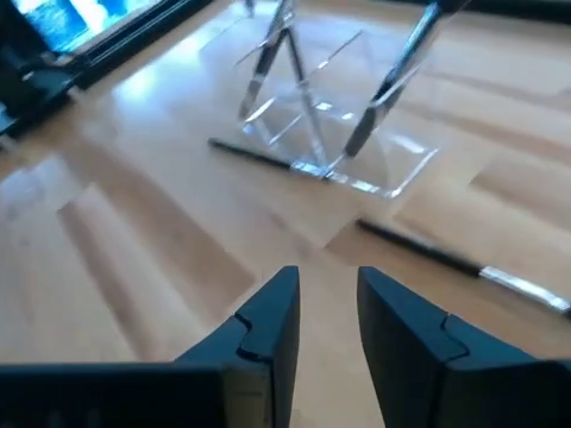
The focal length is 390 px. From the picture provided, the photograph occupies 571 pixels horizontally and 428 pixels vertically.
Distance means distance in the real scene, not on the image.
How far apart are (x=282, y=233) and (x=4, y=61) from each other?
17.97 inches

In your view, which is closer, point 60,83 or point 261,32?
point 261,32

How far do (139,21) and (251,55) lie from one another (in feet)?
0.856

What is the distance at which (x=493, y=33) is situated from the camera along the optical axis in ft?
1.082

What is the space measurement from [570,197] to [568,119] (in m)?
0.068

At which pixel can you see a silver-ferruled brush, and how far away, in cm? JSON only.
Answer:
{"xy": [469, 272], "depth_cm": 20.6}

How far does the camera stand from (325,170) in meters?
0.291

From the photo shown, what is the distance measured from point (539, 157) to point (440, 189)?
0.210ft

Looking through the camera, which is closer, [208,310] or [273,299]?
[273,299]

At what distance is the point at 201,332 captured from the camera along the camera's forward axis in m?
0.241

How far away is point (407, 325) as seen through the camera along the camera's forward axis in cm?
7.0

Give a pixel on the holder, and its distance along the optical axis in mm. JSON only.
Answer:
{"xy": [319, 136], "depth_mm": 320}

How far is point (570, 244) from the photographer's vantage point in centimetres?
19.9

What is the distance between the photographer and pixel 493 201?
0.230 metres

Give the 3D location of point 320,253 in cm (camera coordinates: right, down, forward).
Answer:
(2.3, 2.6, 24.8)

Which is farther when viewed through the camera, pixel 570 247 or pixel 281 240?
pixel 281 240

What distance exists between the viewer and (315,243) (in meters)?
0.255

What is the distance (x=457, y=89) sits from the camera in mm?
301

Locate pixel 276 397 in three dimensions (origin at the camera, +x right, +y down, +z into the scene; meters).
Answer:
(-0.001, 0.029, 0.061)
